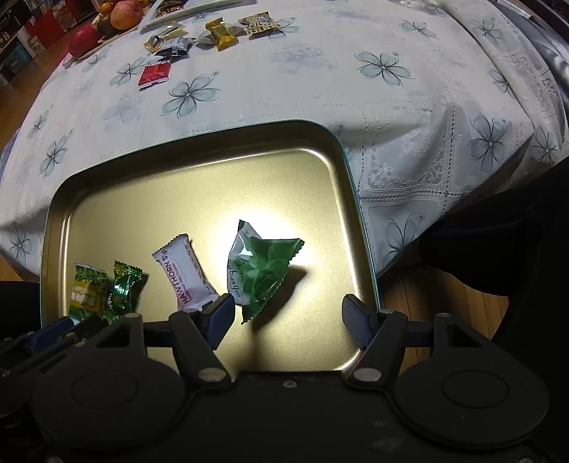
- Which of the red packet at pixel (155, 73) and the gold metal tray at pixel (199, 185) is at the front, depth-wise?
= gold metal tray
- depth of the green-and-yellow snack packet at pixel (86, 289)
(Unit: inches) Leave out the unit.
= 7.0
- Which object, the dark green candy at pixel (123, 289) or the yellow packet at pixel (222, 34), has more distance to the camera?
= yellow packet
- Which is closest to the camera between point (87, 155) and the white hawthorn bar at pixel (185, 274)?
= white hawthorn bar at pixel (185, 274)
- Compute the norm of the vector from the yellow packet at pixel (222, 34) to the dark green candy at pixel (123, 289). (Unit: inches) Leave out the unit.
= 13.7
